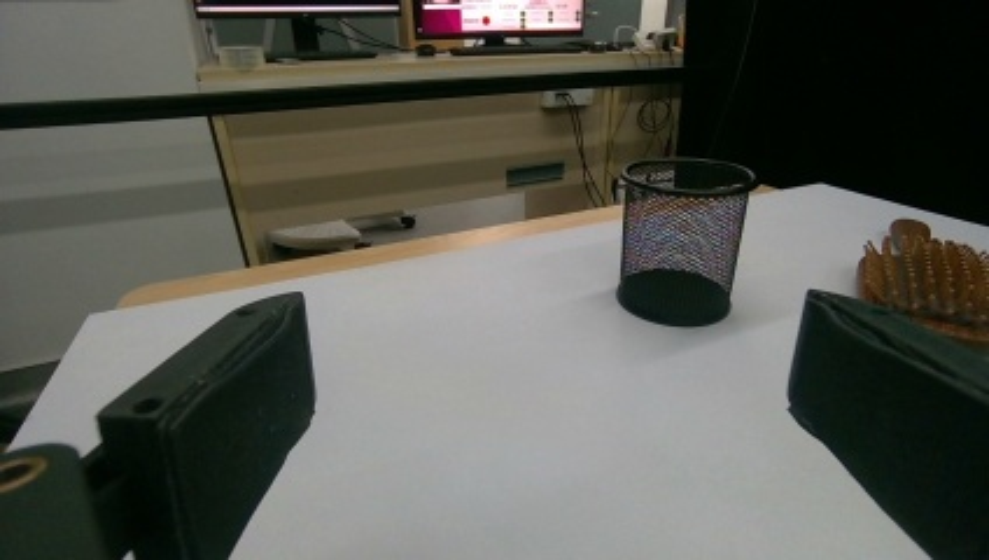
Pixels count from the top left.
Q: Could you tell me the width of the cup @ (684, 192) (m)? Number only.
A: 0.074
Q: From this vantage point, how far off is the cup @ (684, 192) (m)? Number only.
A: 0.313
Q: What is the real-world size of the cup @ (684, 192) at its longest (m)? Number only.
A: 0.125
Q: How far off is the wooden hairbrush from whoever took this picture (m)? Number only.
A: 0.344
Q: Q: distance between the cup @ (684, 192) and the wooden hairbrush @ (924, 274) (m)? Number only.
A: 0.186
